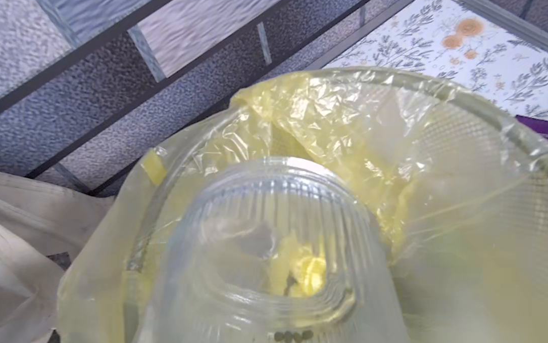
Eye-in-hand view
Q1. Is it the spot at pixel (x=469, y=2) or the spot at pixel (x=415, y=139) that's farther from the camera?
A1. the spot at pixel (x=469, y=2)

Q2. Is the spot at pixel (x=25, y=326) set back farther from the camera than the spot at pixel (x=64, y=67)?
A2. no

Q3. Which is the more distant of the spot at pixel (x=480, y=73) and the spot at pixel (x=287, y=119)?
A3. the spot at pixel (x=480, y=73)

Q4. More than 22 cm between the camera and the spot at pixel (x=221, y=14)?
A4. yes

